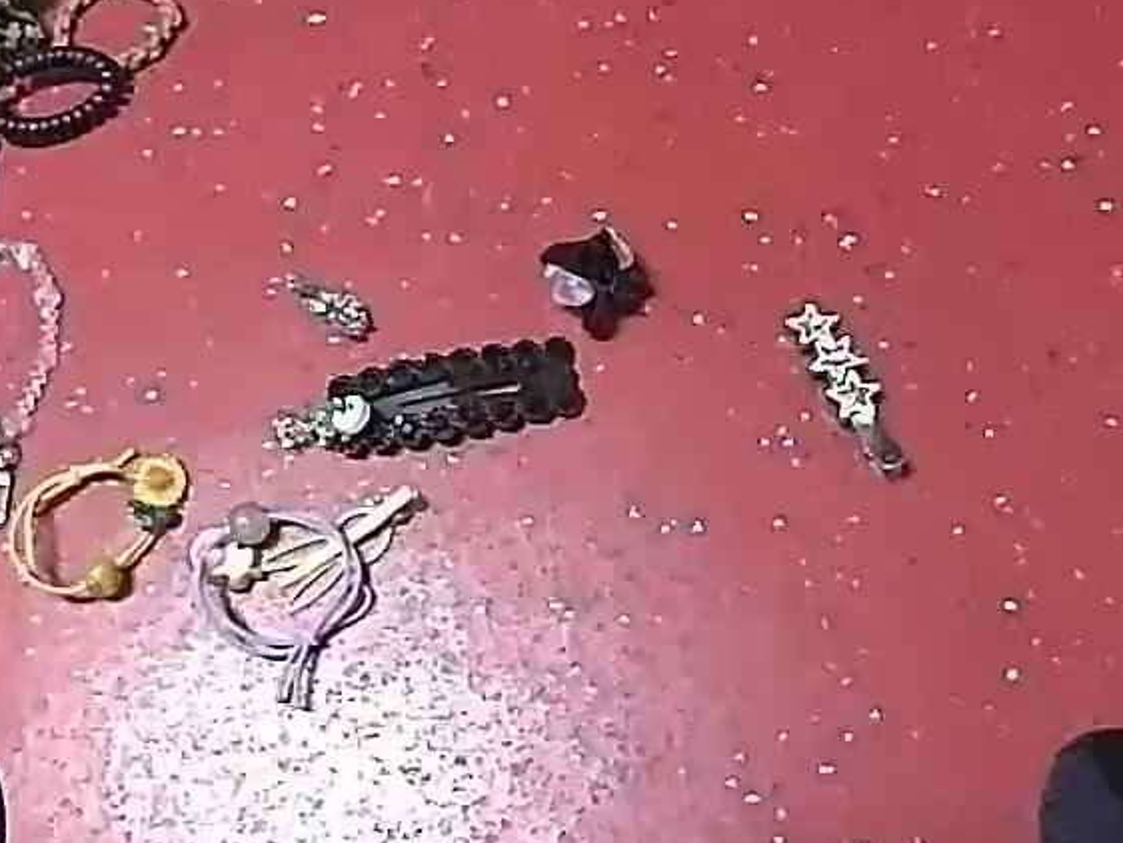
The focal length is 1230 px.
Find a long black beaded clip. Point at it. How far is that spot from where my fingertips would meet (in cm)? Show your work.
Where the fingertips would meet: at (526, 735), depth ~ 12.9 cm
Long black beaded clip: at (454, 396), depth ~ 39.2 cm
Forward = object depth - fingertip depth = 39.2 - 12.9 = 26.3 cm
Right of the fingertips ~ -2.1 cm
Down from the fingertips ~ -3.6 cm
Total distance = sqrt(forward**2 + right**2 + down**2) = sqrt(26.3**2 + (-2.1)**2 + (-3.6)**2) = 26.6 cm
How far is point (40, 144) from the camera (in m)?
0.459
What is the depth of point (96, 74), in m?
0.458
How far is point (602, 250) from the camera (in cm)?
39.3
